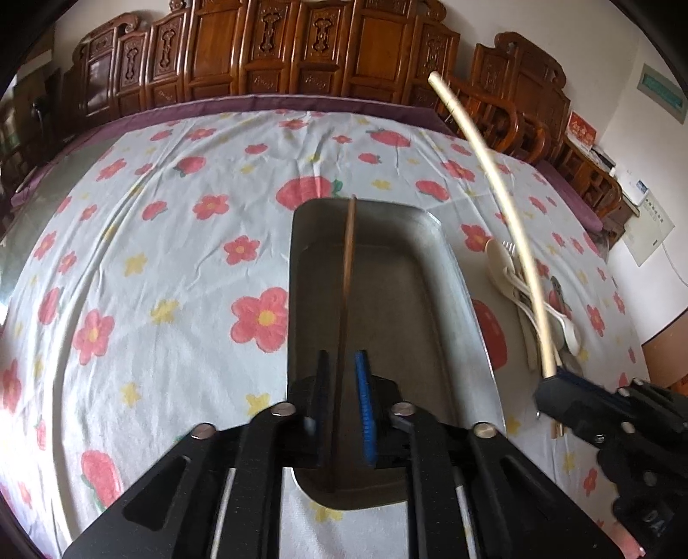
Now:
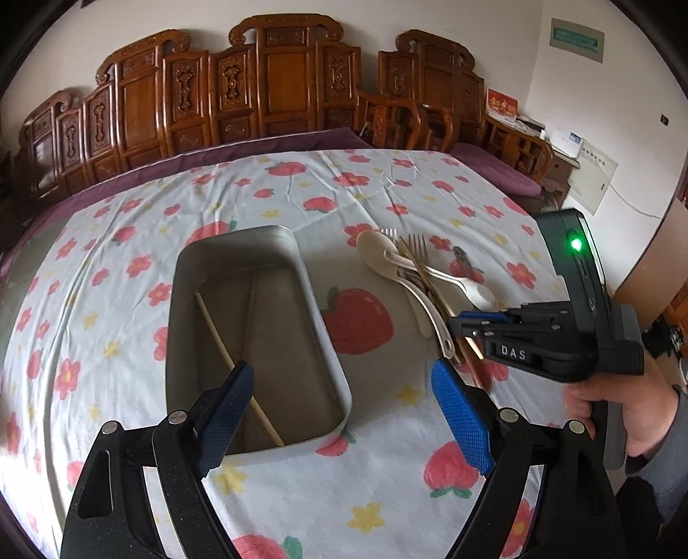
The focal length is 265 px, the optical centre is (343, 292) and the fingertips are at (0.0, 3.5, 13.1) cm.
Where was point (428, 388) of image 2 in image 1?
[526, 421]
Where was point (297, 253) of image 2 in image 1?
[441, 247]
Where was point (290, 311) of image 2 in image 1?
[411, 310]
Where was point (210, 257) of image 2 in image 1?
[324, 221]
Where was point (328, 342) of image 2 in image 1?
[485, 361]
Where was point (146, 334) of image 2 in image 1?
[219, 302]
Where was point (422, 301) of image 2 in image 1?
[539, 333]
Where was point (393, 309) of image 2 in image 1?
[507, 331]
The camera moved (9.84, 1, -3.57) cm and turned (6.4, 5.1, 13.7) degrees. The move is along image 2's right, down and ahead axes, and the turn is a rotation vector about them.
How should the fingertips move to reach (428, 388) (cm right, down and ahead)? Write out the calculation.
Same point in image 1: (526, 421)
Lens distortion: too large to triangulate
Estimated depth: about 21.3 cm
Right of the camera: about 7.5 cm
Down from the camera: about 8.4 cm
Offset = (right, down, depth) - fingertips = (7.5, 8.4, 21.3) - (0.0, 3.5, 13.1) = (7.5, 4.9, 8.2) cm
Between the fingers? no
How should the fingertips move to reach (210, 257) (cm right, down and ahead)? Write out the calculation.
Same point in image 1: (324, 221)
Lens distortion: too large to triangulate
Estimated depth: about 25.3 cm
Right of the camera: about -14.0 cm
Down from the camera: about -3.7 cm
Offset = (right, down, depth) - fingertips = (-14.0, -3.7, 25.3) - (0.0, 3.5, 13.1) = (-14.0, -7.2, 12.2) cm
Between the fingers? no
